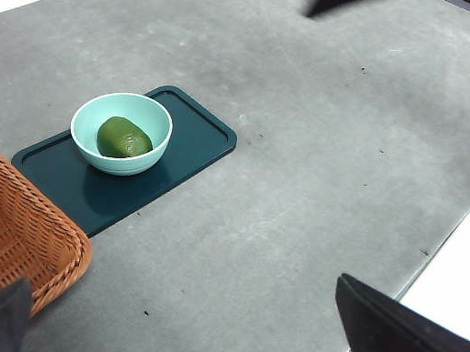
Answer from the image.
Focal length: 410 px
Would cropping away the left half of this picture keep the teal bowl at (150, 115) in view?
Answer:
No.
Would you advise leaving a smaller empty area for the dark-green avocado at (125, 138) than for the teal bowl at (150, 115) on a desk?
Answer:
Yes.
From one position equally far from both, which of the dark-green avocado at (125, 138) or the teal bowl at (150, 115) would only fit entirely in the frame at a wider zoom?
Answer:
The teal bowl.
Suppose two copies of the dark-green avocado at (125, 138) slid sideways at the same speed in opposite directions. Which way, right or left, is the one that exits the photo first going?
Answer:
Left.
